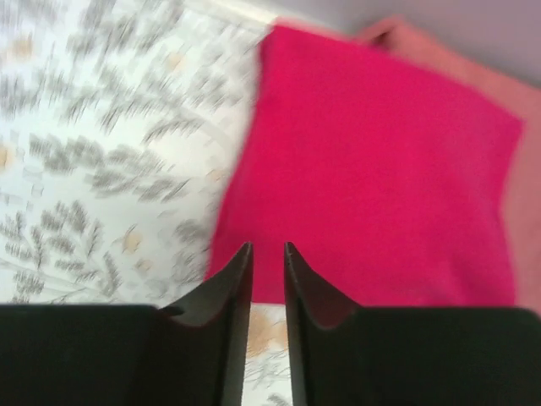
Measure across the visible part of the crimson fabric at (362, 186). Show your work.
Real size ≈ 20.9 cm
Endpoints: (241, 156), (500, 221)
Apparent size = √((500 - 241)² + (221 - 156)²) = 267 px
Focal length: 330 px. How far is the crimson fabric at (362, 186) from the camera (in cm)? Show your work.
Depth = focal length · real size / apparent size = 330 · 20.9 / 267 = 25.8 cm
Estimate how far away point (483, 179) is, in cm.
25.6
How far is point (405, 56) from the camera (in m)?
0.249
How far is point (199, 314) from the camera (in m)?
0.072
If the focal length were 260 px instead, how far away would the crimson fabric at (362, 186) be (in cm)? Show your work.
Depth = focal length · real size / apparent size = 260 · 20.9 / 267 = 20.4 cm
